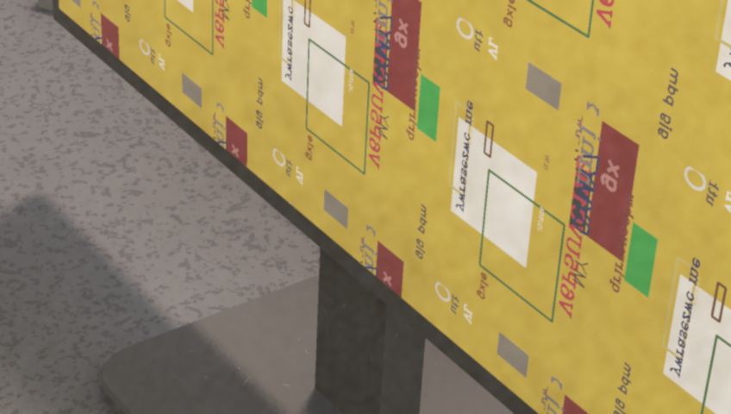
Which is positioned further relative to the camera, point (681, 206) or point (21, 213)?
point (21, 213)

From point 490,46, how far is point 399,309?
16.2cm

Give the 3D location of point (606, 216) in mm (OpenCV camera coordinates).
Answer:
(89, 4, 667)

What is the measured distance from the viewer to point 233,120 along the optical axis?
0.888 meters

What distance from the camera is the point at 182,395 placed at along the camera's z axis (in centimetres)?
91.3

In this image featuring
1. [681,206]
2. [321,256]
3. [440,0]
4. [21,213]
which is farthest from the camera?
[21,213]

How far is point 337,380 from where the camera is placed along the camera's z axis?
2.954 ft

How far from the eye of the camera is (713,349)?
0.639 m

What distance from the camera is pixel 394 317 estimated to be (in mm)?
846

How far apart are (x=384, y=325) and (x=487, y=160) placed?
0.152m

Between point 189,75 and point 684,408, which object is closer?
point 684,408

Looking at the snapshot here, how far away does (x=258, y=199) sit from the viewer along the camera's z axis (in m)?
1.084

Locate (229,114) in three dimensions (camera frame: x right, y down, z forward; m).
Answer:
(-0.067, -0.046, 0.889)

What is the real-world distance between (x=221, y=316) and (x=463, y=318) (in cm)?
23.3

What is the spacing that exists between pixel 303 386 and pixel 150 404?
3.09 inches

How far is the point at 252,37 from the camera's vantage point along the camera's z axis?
2.780 ft

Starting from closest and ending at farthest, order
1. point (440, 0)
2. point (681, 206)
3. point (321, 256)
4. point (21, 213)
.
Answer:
point (681, 206) → point (440, 0) → point (321, 256) → point (21, 213)

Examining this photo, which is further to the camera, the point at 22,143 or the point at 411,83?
the point at 22,143

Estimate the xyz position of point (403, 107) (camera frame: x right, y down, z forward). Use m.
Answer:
(0.016, -0.042, 0.758)

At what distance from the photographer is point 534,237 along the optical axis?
27.90 inches

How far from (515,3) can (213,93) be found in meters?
0.259

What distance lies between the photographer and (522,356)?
74.0 cm

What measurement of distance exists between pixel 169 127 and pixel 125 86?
0.196 ft
